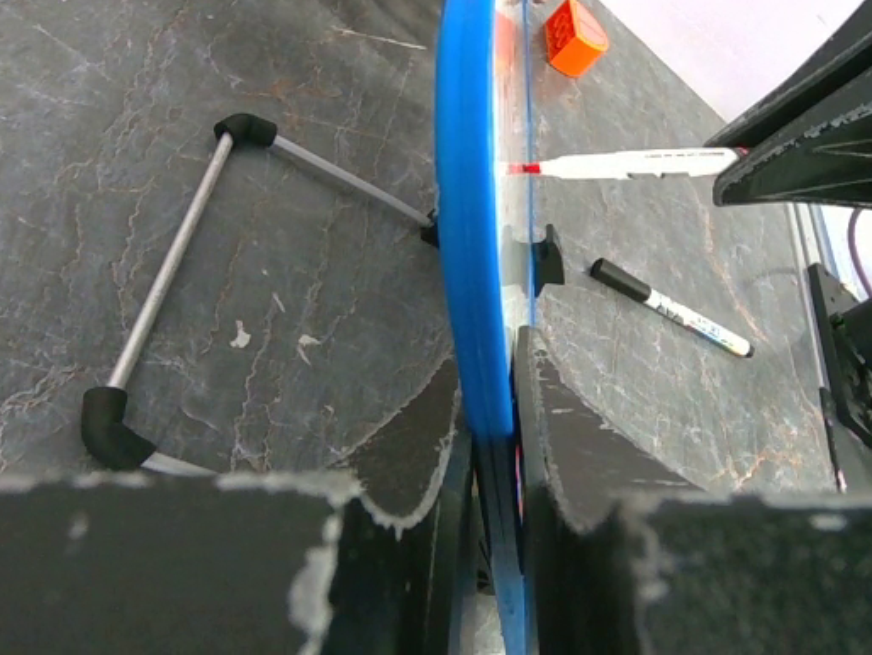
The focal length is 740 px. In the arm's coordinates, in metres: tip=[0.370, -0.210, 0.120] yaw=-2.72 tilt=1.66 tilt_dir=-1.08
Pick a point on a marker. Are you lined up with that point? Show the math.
Marker: at (606, 272)
Where the gripper would land, going straight down: (278, 544)
Error right in the picture ~ 0.151 m
Error up in the picture ~ 0.200 m
Picture right, in the arm's axes = (cos(yaw), sin(yaw)) = (cos(-2.72), sin(-2.72)) = (-0.912, -0.409)
Picture up, in the arm's axes = (-sin(yaw), cos(yaw)) = (0.409, -0.912)
Move = error right * picture right + error up * picture up = 0.151 * (-0.912, -0.409) + 0.200 * (0.409, -0.912) = (-0.056, -0.244) m
New position = tip + move = (0.370, -0.210) + (-0.056, -0.244) = (0.314, -0.454) m
Distance to move = sqrt((-0.056)**2 + (-0.244)**2) = 0.250 m
Lined up (within 0.02 m)? 0.250 >= 0.02, so no
